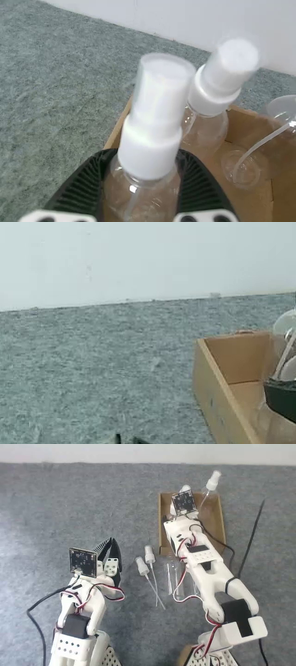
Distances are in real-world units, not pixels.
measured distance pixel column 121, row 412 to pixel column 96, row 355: 87 millimetres.
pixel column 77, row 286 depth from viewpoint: 581 millimetres.
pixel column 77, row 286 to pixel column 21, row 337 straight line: 107 millimetres.
